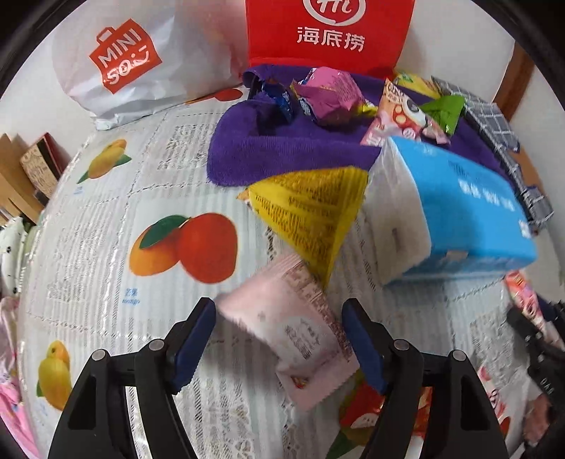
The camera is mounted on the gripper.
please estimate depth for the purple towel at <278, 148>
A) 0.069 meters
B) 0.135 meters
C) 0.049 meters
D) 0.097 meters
B)
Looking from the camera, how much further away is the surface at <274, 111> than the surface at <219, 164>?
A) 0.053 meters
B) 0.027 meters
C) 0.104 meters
B)
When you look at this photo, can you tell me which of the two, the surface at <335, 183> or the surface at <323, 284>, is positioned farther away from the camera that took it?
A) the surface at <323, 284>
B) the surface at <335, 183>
A)
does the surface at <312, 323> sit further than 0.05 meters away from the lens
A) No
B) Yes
B)
